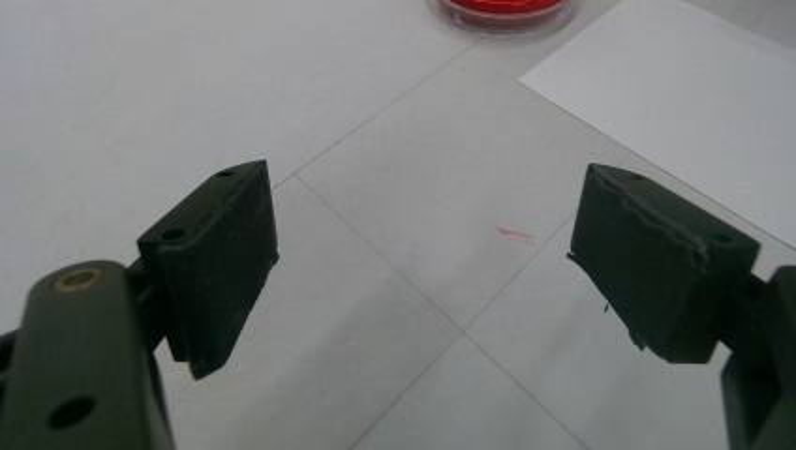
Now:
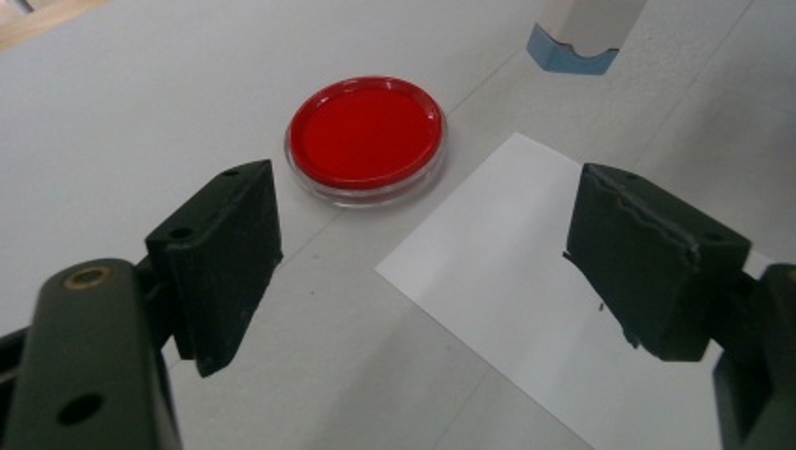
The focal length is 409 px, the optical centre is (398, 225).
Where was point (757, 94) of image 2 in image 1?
out of view
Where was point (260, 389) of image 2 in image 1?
[423, 156]
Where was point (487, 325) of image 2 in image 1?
[624, 124]
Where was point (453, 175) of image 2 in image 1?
[582, 17]
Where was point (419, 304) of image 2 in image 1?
[560, 107]
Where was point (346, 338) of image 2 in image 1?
[496, 126]
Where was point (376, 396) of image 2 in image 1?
[528, 166]
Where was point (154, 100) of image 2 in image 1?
out of view
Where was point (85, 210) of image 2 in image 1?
[239, 28]
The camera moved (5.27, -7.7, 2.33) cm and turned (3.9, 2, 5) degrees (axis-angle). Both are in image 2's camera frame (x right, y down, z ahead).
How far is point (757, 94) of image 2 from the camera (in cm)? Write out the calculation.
Same point in image 1: out of view, so can't triangulate
Depth ≈ 21.4 cm
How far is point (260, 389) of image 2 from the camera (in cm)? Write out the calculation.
Same point in image 1: (423, 156)
Lens distortion: small
With the camera's turn undone = (423, 156) rotated by (-3.9, -2, -5) degrees = (404, 183)
Disparity in y = 183 - 389 = -206 px
Pixels from centre = 183 - 225 = -42 px
Depth = (focal length × move down - pixels from centre × move ahead) / disparity = (409 × (-7.7) - (-42) × 2.33) / (-206) = (-3149.3 - (-97.86)) / (-206) = -3051.44 / (-206) = 14.8 cm
